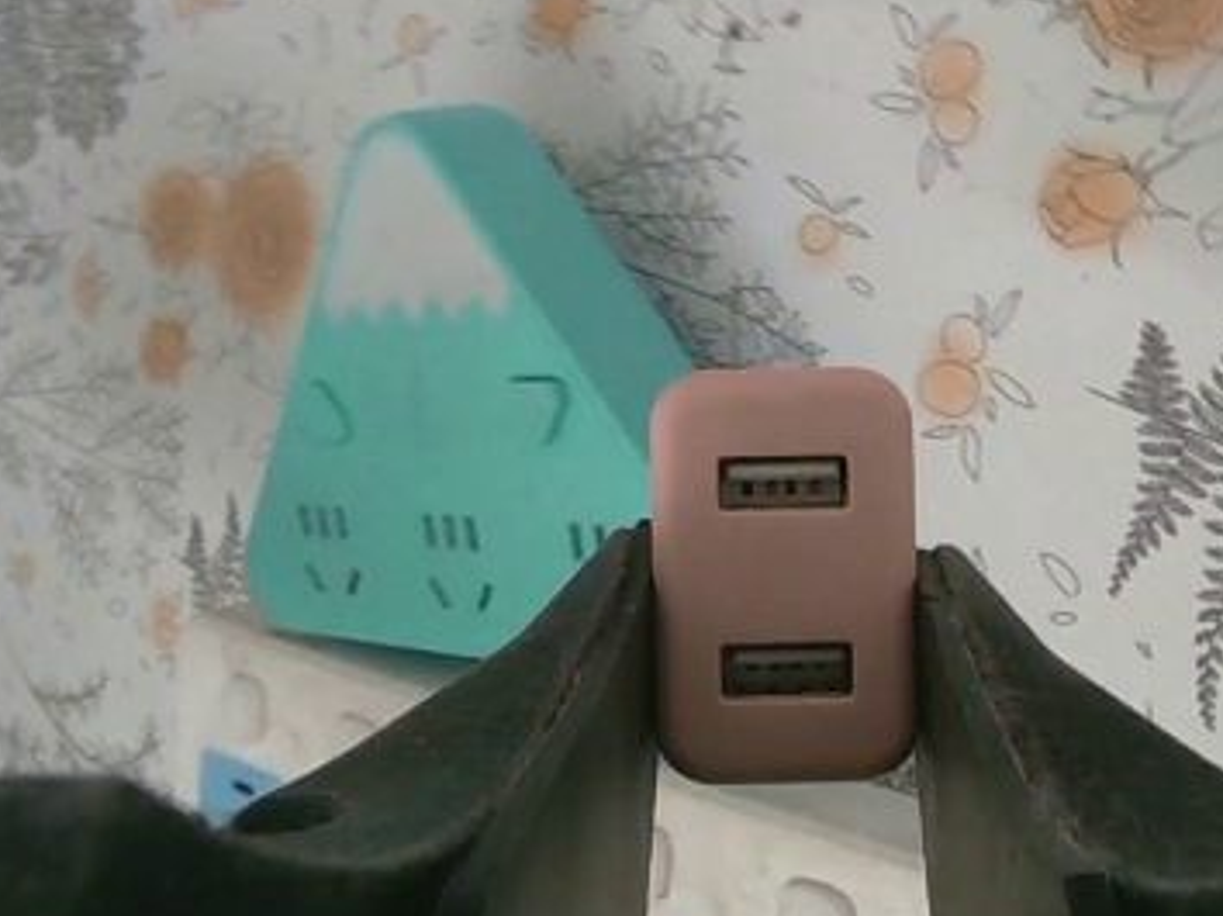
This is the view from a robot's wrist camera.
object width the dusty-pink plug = 2.5 cm
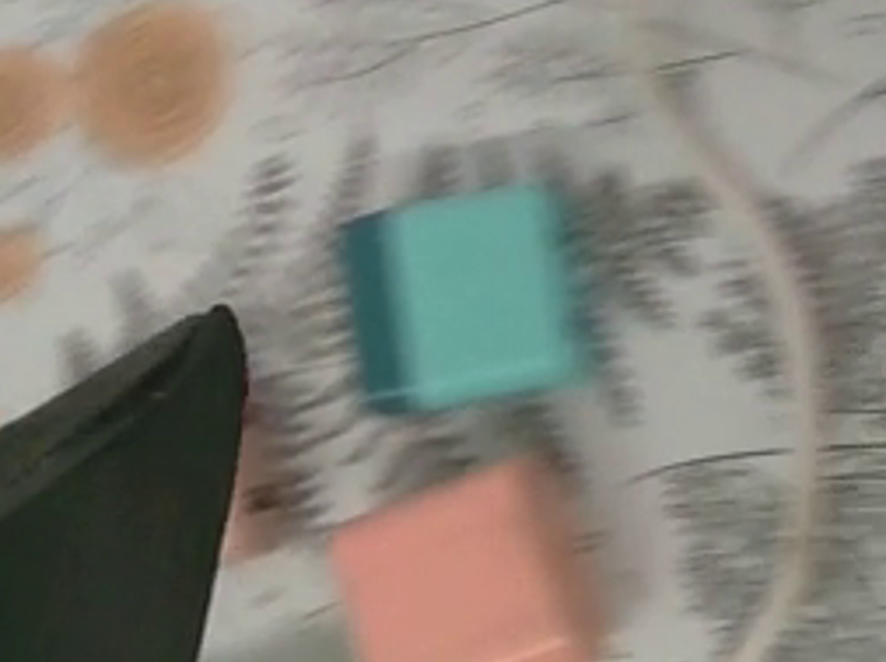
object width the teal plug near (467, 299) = 4.7 cm
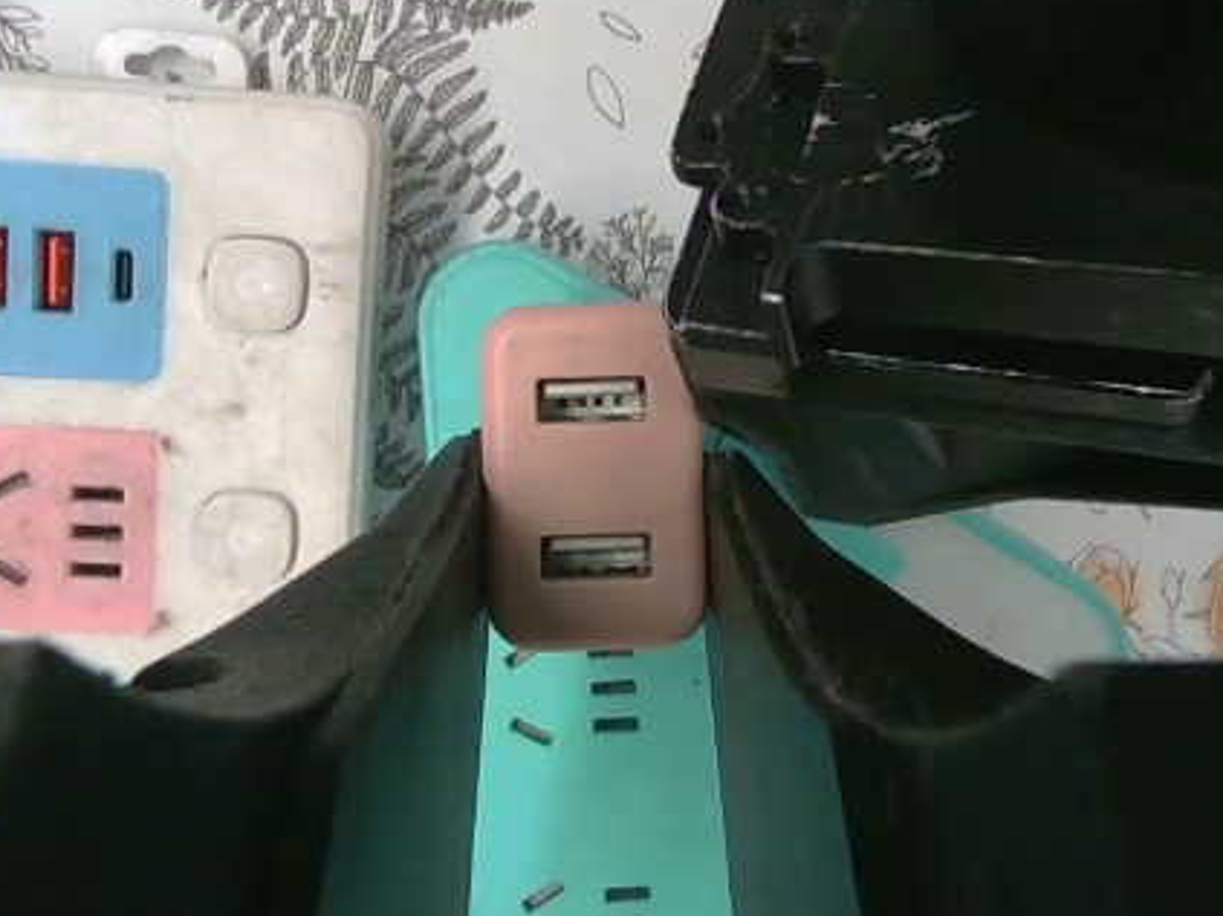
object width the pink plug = 2.5 cm
